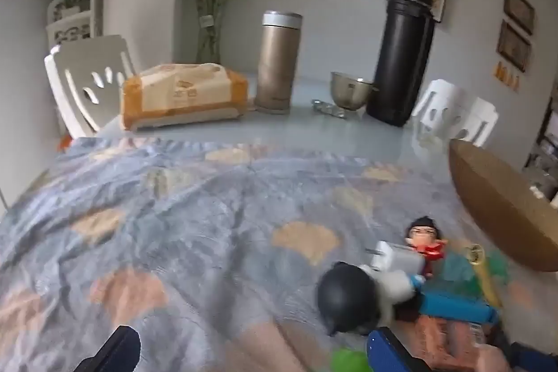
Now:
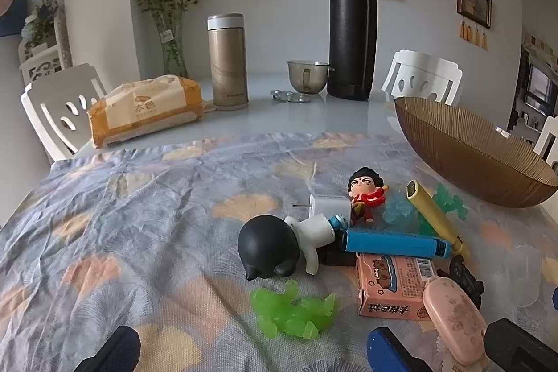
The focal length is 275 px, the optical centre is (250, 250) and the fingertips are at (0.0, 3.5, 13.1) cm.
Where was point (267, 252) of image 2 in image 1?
[353, 309]
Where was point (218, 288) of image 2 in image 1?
[289, 337]
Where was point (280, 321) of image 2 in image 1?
out of view
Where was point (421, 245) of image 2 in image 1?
[478, 311]
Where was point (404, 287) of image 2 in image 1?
[463, 354]
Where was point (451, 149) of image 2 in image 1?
[497, 206]
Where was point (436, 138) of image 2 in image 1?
[486, 192]
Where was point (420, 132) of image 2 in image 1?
[470, 182]
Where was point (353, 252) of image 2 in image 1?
[424, 314]
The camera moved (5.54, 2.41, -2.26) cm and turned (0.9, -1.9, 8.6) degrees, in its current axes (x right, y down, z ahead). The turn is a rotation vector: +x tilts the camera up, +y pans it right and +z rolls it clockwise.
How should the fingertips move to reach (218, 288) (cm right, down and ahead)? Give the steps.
In image 1: (289, 337)
Lens distortion: small
Without the rotation = (289, 337) rotated by (-0.9, 1.9, -8.6) degrees = (312, 335)
Disparity in x = 312 - 218 = 94 px
Pixels from centre = 312 - 250 = 62 px
Depth = (focal length * move right - pixels from centre * move ahead) / disparity = (275 * 5.54 - 62 * (-2.26)) / 94 = (1523.5 - (-140.12)) / 94 = 1663.62 / 94 = 17.7 cm
Right of the camera = (x - centre x) * depth / focal length = (218 - 250) * 17.7 / 275 = -2.1 cm
Down from the camera = (y - centre y) * depth / focal length = (288 - 250) * 17.7 / 275 = 2.4 cm
From the fingertips = (right, down, depth) - fingertips = (-2.1, 2.4, 17.7) - (0.0, 3.5, 13.1) = (-2.1, -1.1, 4.6) cm
Is that point where the fingertips would close? no
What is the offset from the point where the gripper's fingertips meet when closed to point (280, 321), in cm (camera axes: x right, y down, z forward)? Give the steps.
In image 1: out of view, so can't triangulate
Depth ~ 13.9 cm
Right of the camera = (x - centre x) * depth / focal length = (280 - 250) * 13.9 / 275 = 1.5 cm
Down from the camera = (y - centre y) * depth / focal length = (321 - 250) * 13.9 / 275 = 3.6 cm
From the fingertips = (right, down, depth) - fingertips = (1.5, 3.6, 13.9) - (0.0, 3.5, 13.1) = (1.5, 0.1, 0.8) cm
Is that point where the fingertips would close? maybe
